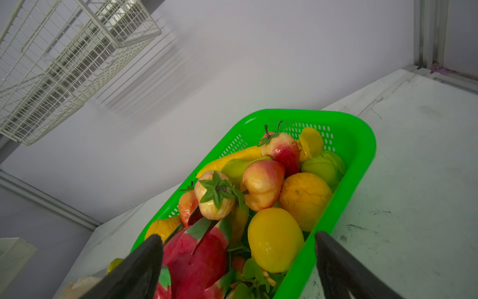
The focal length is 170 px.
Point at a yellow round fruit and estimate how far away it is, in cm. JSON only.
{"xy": [274, 234], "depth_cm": 16.5}
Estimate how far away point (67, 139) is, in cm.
48.7
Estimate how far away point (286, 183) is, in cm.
22.3
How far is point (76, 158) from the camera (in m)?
0.527
